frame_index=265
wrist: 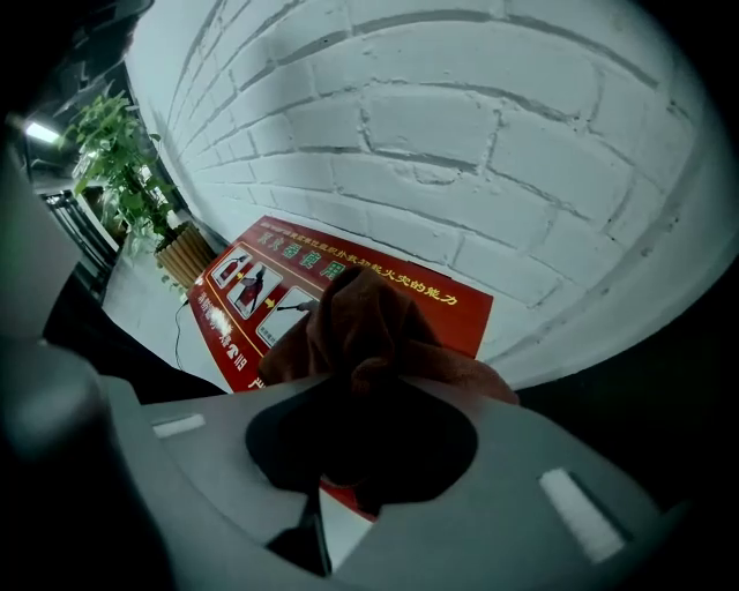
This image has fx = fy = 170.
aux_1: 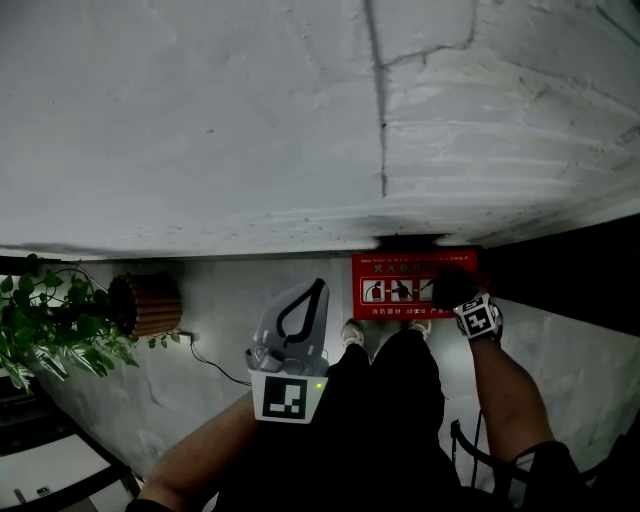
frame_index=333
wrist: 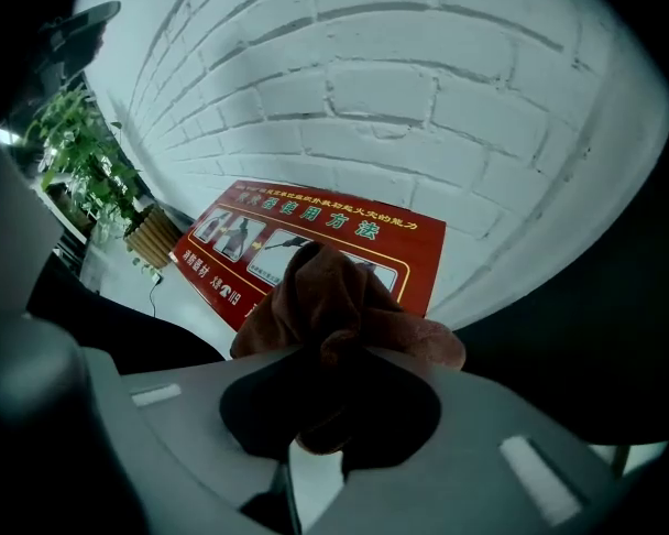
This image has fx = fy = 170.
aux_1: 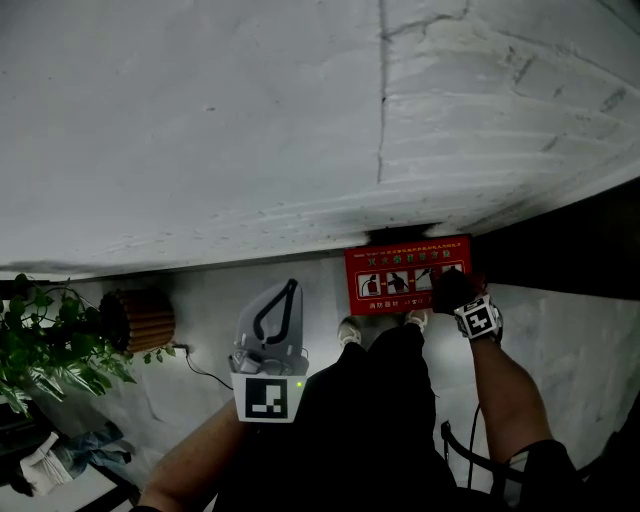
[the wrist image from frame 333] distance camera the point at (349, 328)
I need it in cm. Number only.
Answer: 9.7
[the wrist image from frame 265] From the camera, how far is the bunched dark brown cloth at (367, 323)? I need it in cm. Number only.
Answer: 10.4
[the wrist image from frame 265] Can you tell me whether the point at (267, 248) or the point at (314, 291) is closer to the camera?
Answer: point at (314, 291)
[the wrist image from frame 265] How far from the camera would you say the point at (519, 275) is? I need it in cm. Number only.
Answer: 15.8
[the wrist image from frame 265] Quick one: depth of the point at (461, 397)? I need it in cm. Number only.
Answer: 7.0
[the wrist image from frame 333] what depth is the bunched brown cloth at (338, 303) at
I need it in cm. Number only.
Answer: 10.2
